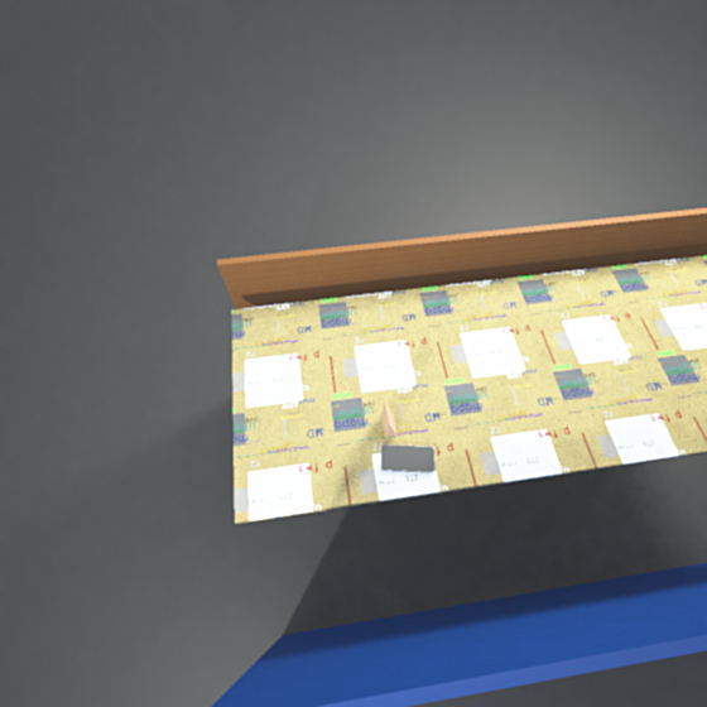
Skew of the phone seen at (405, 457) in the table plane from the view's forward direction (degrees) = 89
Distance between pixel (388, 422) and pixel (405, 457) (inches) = 5
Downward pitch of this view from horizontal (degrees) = 63
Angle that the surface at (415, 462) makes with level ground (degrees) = 0
